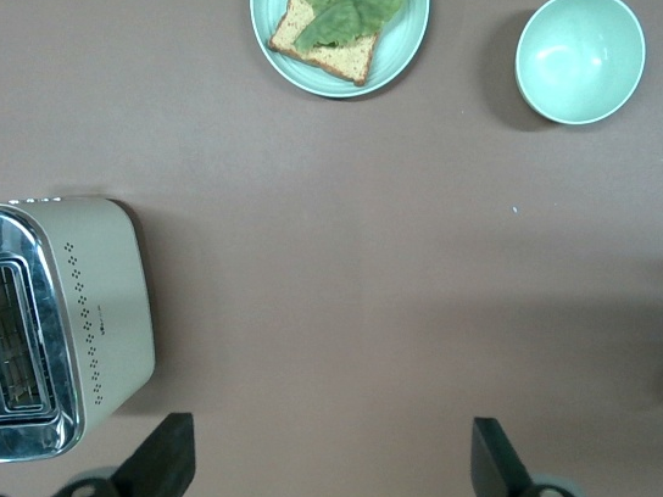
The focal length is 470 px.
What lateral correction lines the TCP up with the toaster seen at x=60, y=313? 27.0 centimeters left
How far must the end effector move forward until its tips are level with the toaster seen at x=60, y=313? 26.9 centimeters
